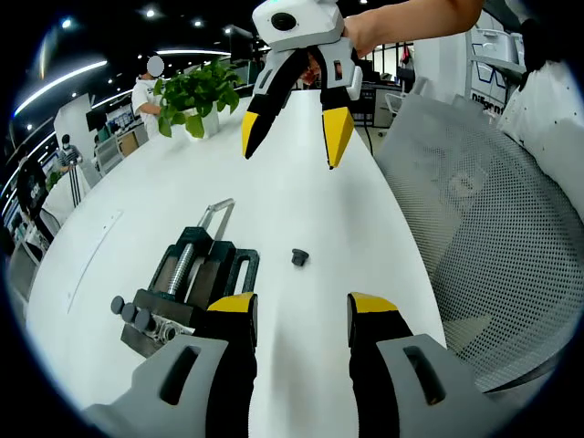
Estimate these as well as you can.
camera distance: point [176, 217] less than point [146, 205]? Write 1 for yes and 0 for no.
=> 1
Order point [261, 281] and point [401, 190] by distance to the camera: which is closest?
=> Point [261, 281].
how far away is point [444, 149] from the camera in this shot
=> 20.2 centimeters.
